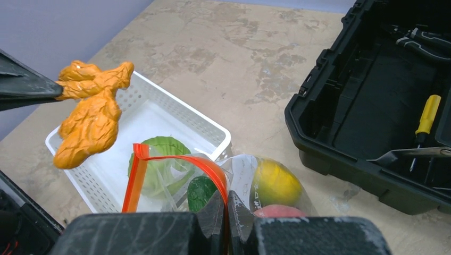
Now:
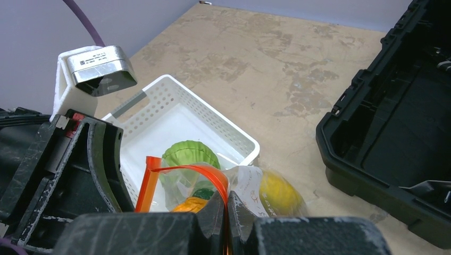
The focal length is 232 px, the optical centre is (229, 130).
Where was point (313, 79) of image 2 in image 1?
[281, 64]
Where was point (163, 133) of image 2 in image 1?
[133, 132]
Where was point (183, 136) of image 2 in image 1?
[153, 133]
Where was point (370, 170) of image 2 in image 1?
[341, 148]
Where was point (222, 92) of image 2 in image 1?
[192, 84]
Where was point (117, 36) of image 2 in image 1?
[73, 34]
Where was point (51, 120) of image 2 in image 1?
moved
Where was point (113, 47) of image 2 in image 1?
moved
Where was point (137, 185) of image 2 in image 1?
[109, 188]
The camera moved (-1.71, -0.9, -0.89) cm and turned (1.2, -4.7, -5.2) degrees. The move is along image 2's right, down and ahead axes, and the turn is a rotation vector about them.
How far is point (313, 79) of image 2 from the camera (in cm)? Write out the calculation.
Match in image 1: (281, 64)
Lens distortion: small
Without the rotation = (281, 64) rotated by (-1.2, 4.7, 5.2) degrees = (307, 74)
Parallax in x = 307 - 313 = -6 px, too small to triangulate
Estimated depth ≈ 51.0 cm
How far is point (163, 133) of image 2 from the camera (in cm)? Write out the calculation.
Match in image 1: (133, 132)
Lens distortion: small
Without the rotation = (133, 132) rotated by (-1.2, 4.7, 5.2) degrees = (155, 129)
Parallax in x = 155 - 163 = -8 px, too small to triangulate
Estimated depth ≈ 51.7 cm
